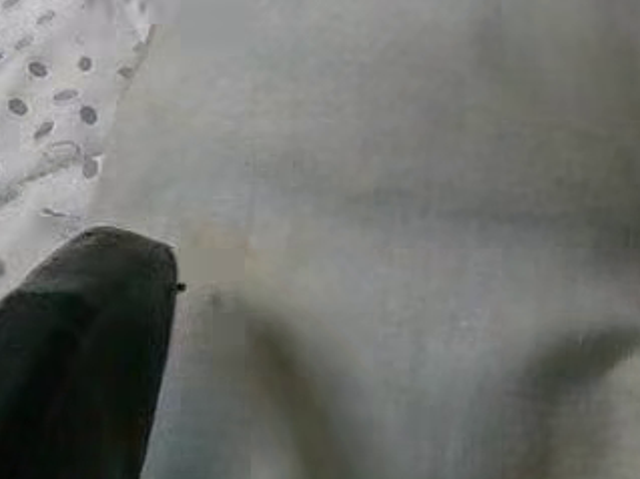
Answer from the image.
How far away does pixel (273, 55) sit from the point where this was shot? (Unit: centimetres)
11.1
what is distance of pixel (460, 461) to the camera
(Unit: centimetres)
9.3
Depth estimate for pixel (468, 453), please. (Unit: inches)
3.7
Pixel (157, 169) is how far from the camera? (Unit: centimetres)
11.5
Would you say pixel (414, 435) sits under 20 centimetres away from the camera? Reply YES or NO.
YES.
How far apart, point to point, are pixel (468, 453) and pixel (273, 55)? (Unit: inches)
2.3
